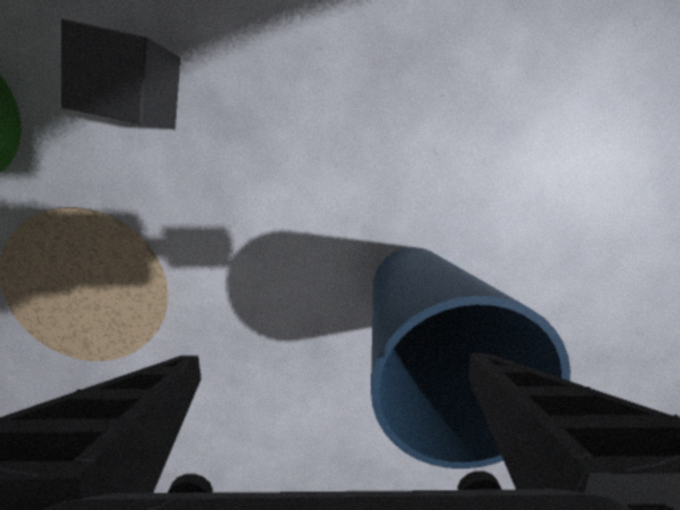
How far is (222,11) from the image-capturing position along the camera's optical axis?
0.616ft

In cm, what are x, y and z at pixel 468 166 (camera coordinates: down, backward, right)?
(-5.1, -20.9, 7.4)

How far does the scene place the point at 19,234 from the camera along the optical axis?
0.215 metres

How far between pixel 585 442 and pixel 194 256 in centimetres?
21.0

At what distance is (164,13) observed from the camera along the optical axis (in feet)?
0.617

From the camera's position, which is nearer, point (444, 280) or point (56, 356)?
point (444, 280)

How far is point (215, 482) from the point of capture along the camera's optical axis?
0.269 m

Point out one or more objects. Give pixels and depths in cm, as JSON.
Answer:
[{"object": "cup", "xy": [440, 353], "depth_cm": 19.4}, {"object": "block", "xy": [118, 76], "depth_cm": 16.2}, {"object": "coaster", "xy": [84, 283], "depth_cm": 22.3}]

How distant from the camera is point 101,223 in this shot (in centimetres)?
21.3

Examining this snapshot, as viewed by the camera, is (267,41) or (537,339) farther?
(267,41)

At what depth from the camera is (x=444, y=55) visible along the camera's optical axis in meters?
0.194

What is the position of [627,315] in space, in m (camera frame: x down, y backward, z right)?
(0.039, -0.234, 0.186)

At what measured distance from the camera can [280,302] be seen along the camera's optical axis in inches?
9.10

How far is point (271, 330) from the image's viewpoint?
23.6 centimetres

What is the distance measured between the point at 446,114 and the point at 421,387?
0.145 metres

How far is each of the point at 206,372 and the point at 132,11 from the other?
0.702ft

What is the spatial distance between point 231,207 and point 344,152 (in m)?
0.074

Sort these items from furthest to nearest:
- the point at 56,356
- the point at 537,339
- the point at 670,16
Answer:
the point at 56,356
the point at 670,16
the point at 537,339
